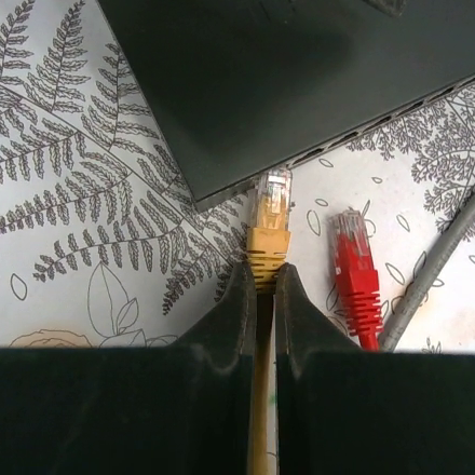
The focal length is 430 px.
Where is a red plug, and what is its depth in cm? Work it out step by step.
Location: (354, 270)
Opposite edges: (336, 283), (378, 279)
Apparent size = √((378 - 336)² + (283 - 279)²) = 42 px
Real size ≈ 1.5 cm
Distance = focal length · real size / apparent size = 430 · 1.5 / 42 = 15.4 cm
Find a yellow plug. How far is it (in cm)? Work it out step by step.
Location: (268, 232)
Opposite edges: (267, 293), (270, 171)
Apparent size = √((270 - 267)² + (293 - 171)²) = 122 px
Real size ≈ 4.0 cm
Distance = focal length · real size / apparent size = 430 · 4.0 / 122 = 14.1 cm
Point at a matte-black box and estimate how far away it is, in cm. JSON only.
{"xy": [263, 67], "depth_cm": 13.8}
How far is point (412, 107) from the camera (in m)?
0.152
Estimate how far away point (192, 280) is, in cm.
15.2
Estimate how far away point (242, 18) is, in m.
0.139
